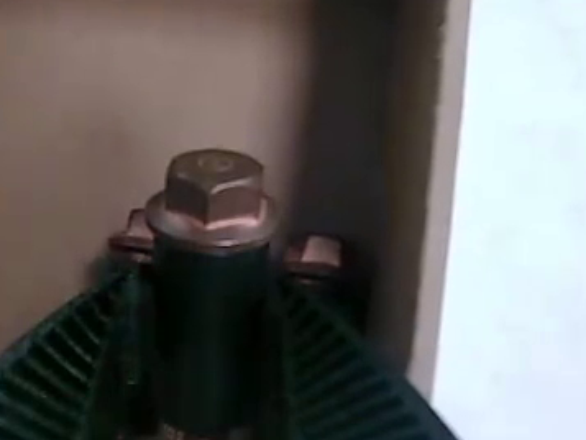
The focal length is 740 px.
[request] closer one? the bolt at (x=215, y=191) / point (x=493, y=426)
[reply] the bolt at (x=215, y=191)
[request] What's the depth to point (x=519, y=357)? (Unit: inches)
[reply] ~6.9 inches
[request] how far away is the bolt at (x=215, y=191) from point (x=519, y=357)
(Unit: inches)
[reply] ~3.7 inches
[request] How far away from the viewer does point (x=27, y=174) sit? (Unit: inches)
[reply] ~7.3 inches
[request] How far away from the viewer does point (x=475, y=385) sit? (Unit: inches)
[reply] ~6.8 inches
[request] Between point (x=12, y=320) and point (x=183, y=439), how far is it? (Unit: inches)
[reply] ~2.6 inches
